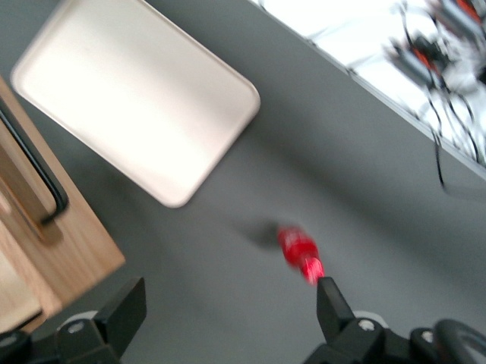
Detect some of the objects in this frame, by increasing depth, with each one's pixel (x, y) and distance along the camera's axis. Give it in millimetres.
red bottle: [300, 250], 452 mm
white rectangular tray: [118, 76], 533 mm

